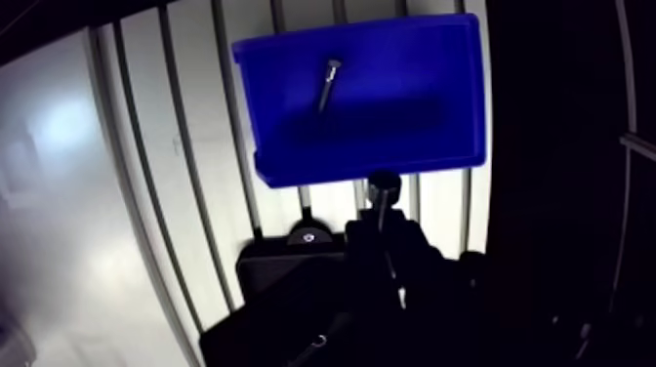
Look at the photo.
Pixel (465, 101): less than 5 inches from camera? no
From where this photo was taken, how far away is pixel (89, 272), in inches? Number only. 15.1
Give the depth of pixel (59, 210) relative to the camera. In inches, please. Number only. 13.9
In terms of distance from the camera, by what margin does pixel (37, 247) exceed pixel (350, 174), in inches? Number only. 4.5
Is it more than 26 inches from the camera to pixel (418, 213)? no
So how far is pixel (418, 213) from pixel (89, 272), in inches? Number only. 14.9
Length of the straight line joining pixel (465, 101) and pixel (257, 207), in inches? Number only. 8.1
